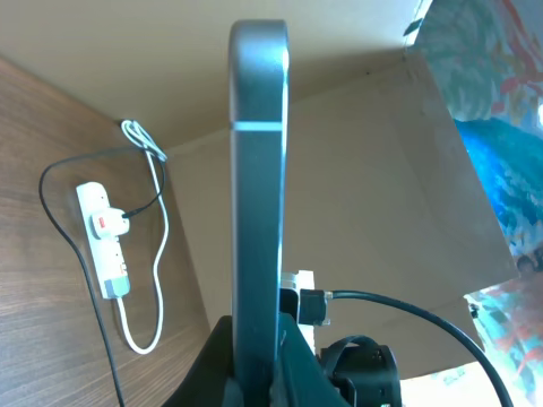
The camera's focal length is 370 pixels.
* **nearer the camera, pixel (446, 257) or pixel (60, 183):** pixel (60, 183)
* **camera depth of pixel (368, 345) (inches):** 12.4
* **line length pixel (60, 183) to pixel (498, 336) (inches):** 95.1
